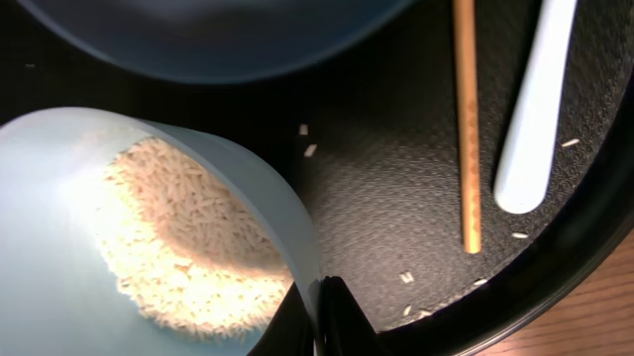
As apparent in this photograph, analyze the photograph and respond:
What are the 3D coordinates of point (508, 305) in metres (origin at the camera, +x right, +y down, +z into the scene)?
(0.092, 0.061, 0.155)

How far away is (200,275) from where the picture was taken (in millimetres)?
122

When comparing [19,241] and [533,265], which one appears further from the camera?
[533,265]

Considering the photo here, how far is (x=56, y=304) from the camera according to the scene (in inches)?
4.55

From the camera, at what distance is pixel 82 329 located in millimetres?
120

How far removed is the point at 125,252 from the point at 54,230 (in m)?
0.024

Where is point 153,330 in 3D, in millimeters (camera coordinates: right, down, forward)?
(-69, 63, 133)

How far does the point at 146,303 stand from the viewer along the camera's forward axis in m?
0.132

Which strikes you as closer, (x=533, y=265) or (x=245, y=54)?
(x=245, y=54)

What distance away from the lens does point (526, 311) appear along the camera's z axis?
149 millimetres

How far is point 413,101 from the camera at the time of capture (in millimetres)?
148

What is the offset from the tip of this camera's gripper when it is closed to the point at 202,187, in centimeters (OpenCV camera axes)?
(-3.8, -3.1, 1.2)

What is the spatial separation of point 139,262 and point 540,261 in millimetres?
180

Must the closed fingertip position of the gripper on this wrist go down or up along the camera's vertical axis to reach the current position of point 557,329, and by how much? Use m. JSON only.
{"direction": "down", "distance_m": 0.046}

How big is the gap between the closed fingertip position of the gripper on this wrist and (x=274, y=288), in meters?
0.025

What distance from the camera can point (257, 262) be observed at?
113 millimetres

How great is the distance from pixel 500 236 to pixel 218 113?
153 mm

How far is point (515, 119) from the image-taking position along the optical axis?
0.138 m

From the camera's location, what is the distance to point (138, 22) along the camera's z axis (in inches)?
5.44

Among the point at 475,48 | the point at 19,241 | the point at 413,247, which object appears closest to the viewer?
the point at 19,241

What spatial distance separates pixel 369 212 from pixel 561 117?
0.313 feet

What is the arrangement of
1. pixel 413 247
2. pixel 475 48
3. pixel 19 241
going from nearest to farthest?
pixel 19 241 < pixel 475 48 < pixel 413 247

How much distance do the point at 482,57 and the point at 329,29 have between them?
0.070 m

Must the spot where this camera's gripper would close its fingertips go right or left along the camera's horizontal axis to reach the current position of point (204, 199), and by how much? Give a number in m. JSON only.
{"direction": "left", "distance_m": 0.038}

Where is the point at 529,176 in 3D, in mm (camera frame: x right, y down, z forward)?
(92, -1, 141)

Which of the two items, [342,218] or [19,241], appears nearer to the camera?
[19,241]

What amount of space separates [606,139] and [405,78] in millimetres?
92
